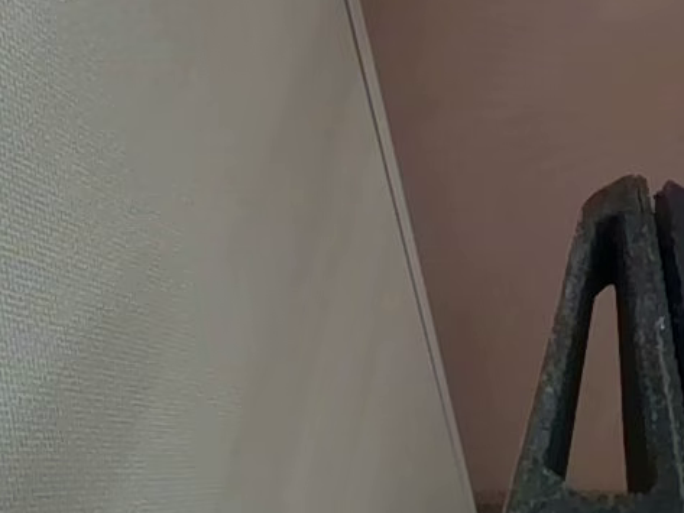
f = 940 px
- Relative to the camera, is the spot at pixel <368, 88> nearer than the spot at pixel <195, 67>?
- No
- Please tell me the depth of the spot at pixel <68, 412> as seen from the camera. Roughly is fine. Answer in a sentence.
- That's 9 inches.
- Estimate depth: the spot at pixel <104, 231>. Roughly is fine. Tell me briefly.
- 10 inches from the camera.
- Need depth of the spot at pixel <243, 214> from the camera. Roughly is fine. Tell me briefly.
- Maybe 13 inches.
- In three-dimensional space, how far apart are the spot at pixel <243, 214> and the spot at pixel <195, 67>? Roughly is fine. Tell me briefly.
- About 2 inches.
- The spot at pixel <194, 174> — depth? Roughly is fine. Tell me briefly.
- Approximately 12 inches.
